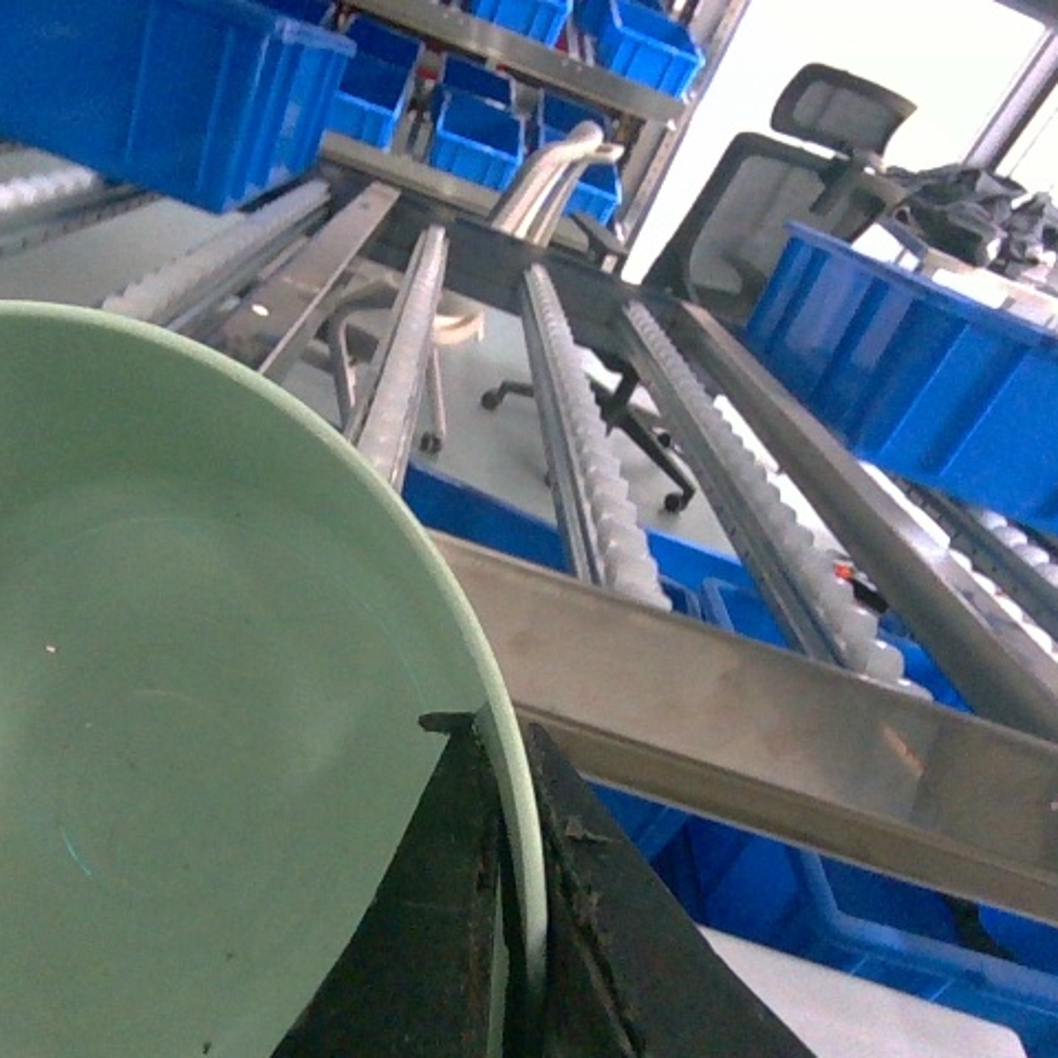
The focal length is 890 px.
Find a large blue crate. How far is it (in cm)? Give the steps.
Location: (946, 391)
Edges: (909, 476), (982, 306)
Apparent size = sqrt((982 - 909)^2 + (476 - 306)^2) = 185 px
Physical size: about 17.5 cm
Depth = focal length * physical size / apparent size = 890 * 17.5 / 185 = 84.2 cm
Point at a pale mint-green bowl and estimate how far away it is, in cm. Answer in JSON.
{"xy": [76, 640], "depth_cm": 12.9}
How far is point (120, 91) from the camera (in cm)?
76.8
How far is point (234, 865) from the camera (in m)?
0.125
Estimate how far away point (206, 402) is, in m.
0.095
